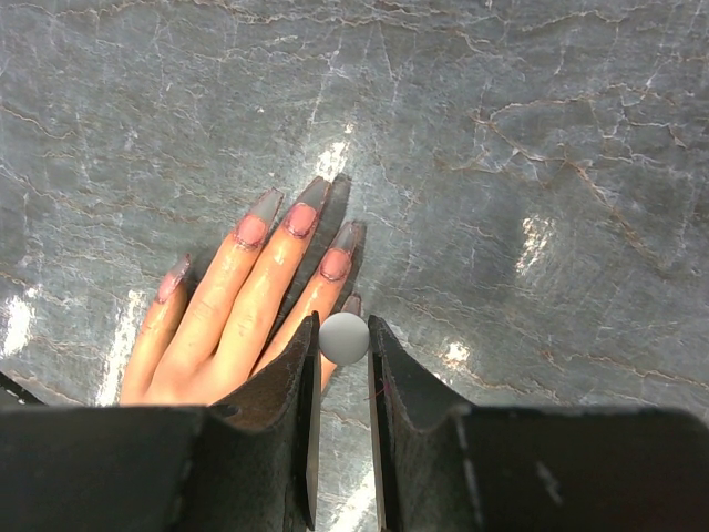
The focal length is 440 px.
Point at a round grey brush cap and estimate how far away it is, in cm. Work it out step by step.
Position in the image: (346, 338)
Endpoints: (344, 311), (344, 365)
Size in pixels = 365 - 311 = 54 px
Physical size ≈ 1.7 cm
Depth = focal length × physical size / size in pixels = 440 × 1.7 / 54 = 13.9 cm
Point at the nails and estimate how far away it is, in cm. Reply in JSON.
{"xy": [301, 218], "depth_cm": 16.0}
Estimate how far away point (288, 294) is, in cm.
19.0
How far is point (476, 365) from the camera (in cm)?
17.6
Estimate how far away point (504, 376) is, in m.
0.174
